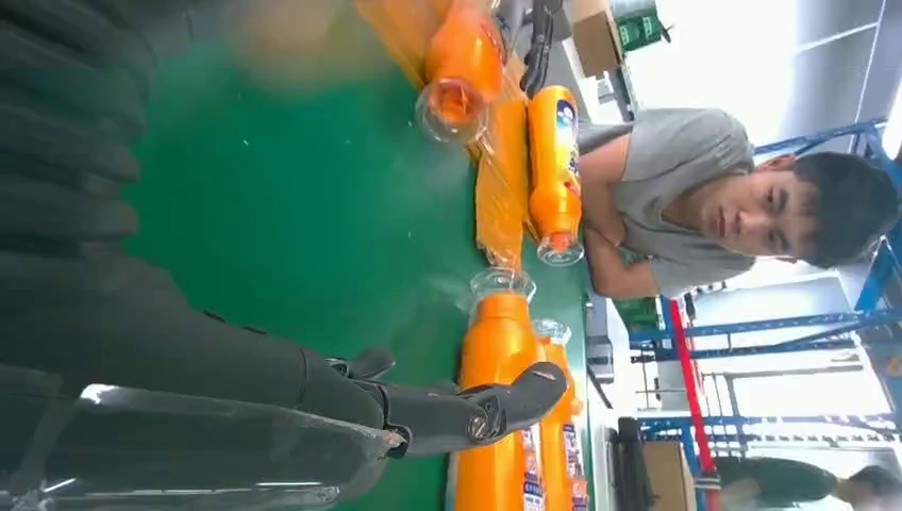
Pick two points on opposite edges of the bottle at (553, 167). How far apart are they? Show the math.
Physical size: about 27.5 cm
Edge pixels: (549, 86), (558, 265)
Size in pixels = sqrt((558 - 549)^2 + (265 - 86)^2) = 179 px
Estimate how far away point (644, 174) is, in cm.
85.2
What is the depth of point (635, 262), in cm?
96.8
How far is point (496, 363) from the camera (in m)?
0.372
